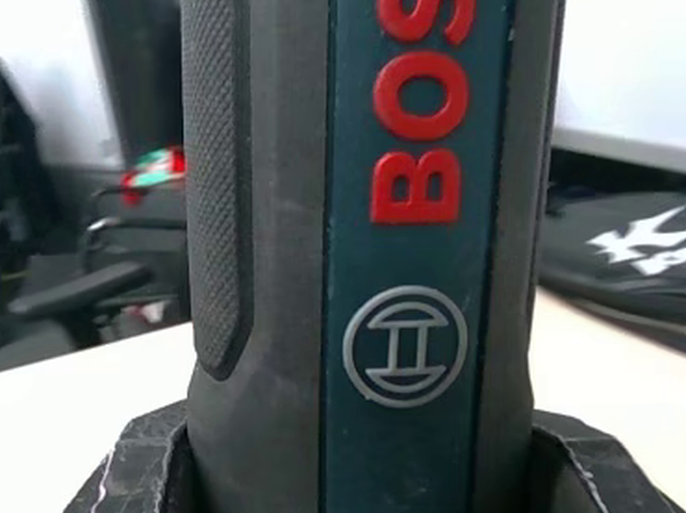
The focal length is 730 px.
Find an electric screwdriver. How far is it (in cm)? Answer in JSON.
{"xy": [369, 39], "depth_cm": 5.9}
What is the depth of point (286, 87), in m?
0.061
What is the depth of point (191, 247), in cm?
7.1
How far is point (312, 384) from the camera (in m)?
0.066
